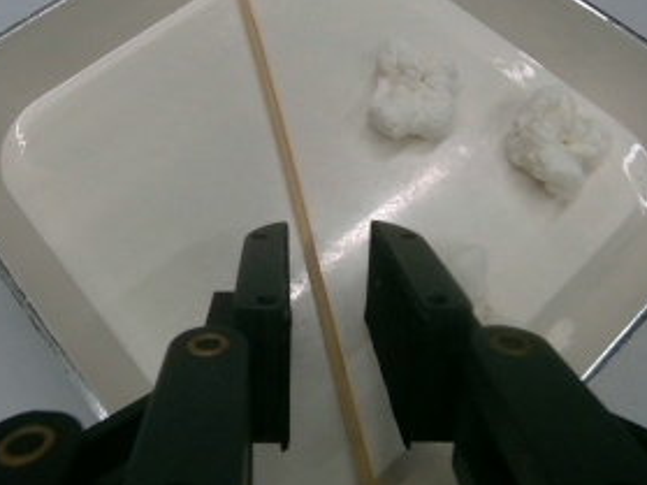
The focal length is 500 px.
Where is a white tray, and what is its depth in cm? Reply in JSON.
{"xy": [103, 149], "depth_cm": 13.3}
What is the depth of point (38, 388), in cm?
11.1
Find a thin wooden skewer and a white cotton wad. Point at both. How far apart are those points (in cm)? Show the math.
Thin wooden skewer: at (339, 370), depth ≈ 10.9 cm
White cotton wad: at (411, 112), depth ≈ 12.5 cm
Offset in the image plane ≈ 6.3 cm
Depth offset = 12.5 - 10.9 = 1.6 cm
Total distance = √(offset in the image plane² + depth offset²) = √(6.3² + 1.6²) = 6.5 cm
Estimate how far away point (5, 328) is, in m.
0.117
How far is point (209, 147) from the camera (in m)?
0.133
